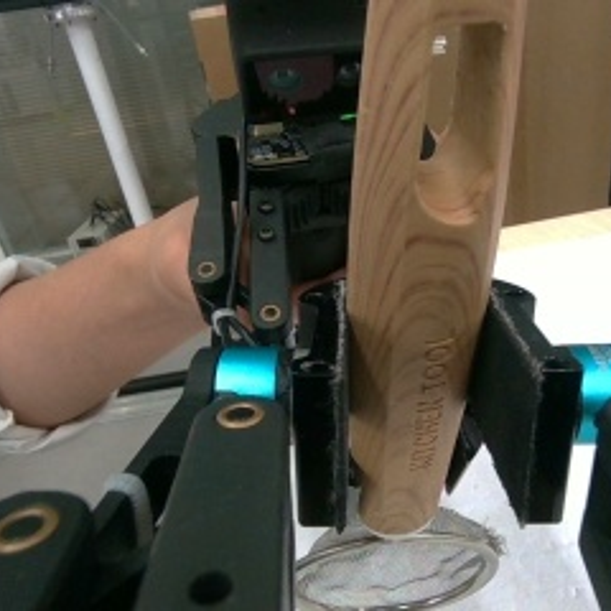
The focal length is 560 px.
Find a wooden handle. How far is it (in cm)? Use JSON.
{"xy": [426, 207], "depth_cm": 8.0}
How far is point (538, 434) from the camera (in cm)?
7.6
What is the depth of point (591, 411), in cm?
7.6
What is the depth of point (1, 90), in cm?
203.3
